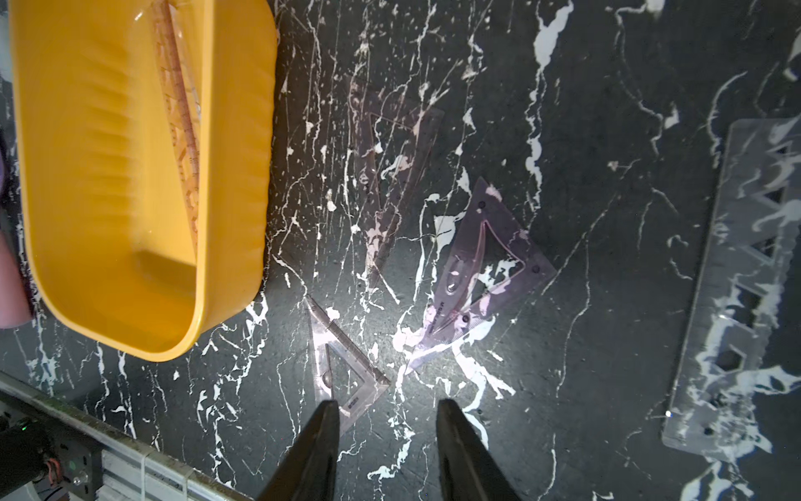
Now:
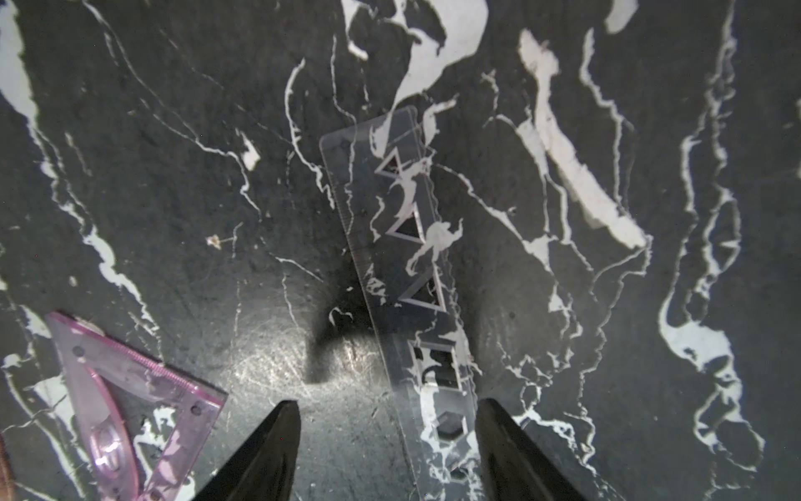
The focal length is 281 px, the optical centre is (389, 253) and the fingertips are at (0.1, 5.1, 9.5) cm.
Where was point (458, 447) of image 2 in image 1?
[726, 379]
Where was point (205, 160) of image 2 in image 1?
[638, 115]
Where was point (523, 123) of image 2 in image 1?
out of view
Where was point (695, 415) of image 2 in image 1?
out of view
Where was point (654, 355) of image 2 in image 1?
out of view
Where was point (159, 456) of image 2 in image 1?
[486, 292]
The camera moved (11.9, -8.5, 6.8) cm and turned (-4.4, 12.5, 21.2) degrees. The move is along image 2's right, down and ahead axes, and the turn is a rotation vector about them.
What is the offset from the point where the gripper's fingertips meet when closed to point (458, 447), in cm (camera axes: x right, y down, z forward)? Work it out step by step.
In image 1: (726, 379)
Lens distortion: small
With the camera's turn undone = (726, 379) rotated by (4.4, -12.5, -21.2) degrees = (617, 240)
Parallax in y = 240 − 447 = -207 px
Pixels from centre = 240 − 253 = -13 px
Depth = (focal length × move down − pixels from centre × move ahead) / parallax = (281 × (-8.5) − (-13) × 6.8) / (-207) = (-2388.5 − (-88.4)) / (-207) = -2300.1 / (-207) = 11.1 cm
Right of the camera ≈ 2.8 cm
Down from the camera ≈ 7.2 cm
Offset = (right, down, depth) − fingertips = (2.8, 7.2, 11.1) − (0.1, 5.1, 9.5) = (2.7, 2.1, 1.6) cm
Between the fingers? no
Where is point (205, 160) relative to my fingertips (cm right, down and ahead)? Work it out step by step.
In image 1: (638, 115)
Lens distortion: small
With the camera's turn undone = (638, 115) rotated by (4.4, -12.5, -21.2) degrees = (494, 43)
Parallax in x = 494 − 205 = 289 px
Pixels from centre = 494 − 389 = 105 px
Depth = (focal length × move right − pixels from centre × move ahead) / parallax = (281 × 11.9 − 105 × 6.8) / 289 = (3343.9 − 714) / 289 = 2629.9 / 289 = 9.1 cm
Right of the camera ≈ -5.9 cm
Down from the camera ≈ -2.8 cm
Offset = (right, down, depth) − fingertips = (-5.9, -2.8, 9.1) − (0.1, 5.1, 9.5) = (-6.0, -7.9, -0.4) cm
Between the fingers? no
